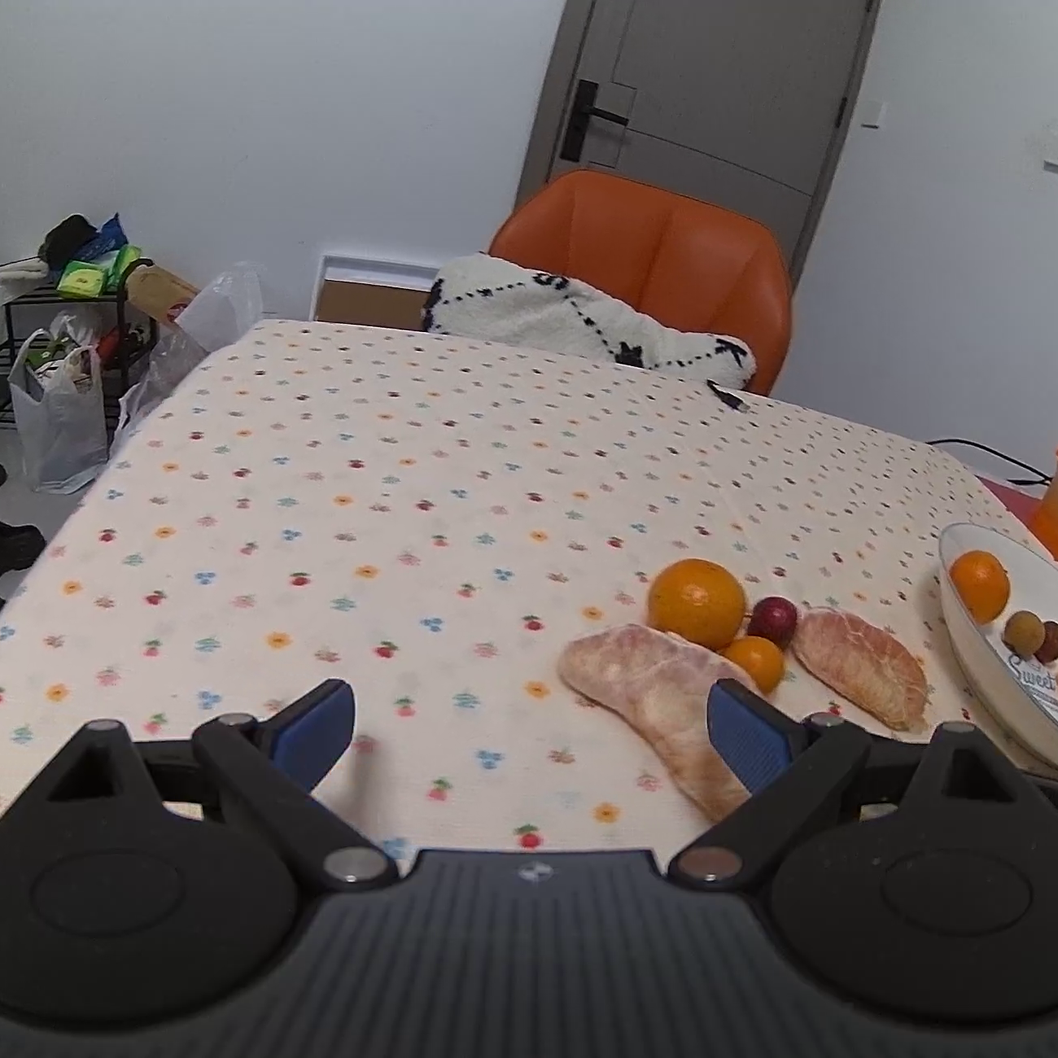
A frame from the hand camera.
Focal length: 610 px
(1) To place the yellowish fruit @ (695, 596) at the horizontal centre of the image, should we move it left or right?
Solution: Left
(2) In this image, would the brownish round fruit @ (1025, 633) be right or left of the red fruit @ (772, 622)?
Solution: Right
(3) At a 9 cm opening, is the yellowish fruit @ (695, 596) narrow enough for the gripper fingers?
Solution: Yes
